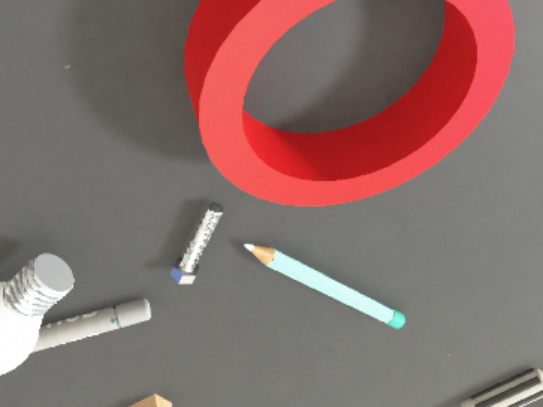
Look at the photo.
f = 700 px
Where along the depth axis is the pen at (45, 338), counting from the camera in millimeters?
290 mm
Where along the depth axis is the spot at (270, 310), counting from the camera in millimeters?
337 mm
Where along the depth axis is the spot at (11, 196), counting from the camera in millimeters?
237 mm
